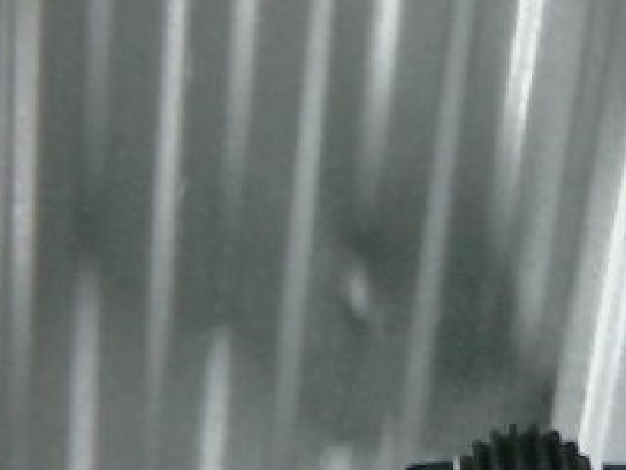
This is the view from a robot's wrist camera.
| measured depth of the point at (196,160) | 16.2 centimetres |
| distance from the point at (139,342) to the point at (518,63) | 7.2 centimetres |
| the point at (26,395) camera distance | 17.6 centimetres |
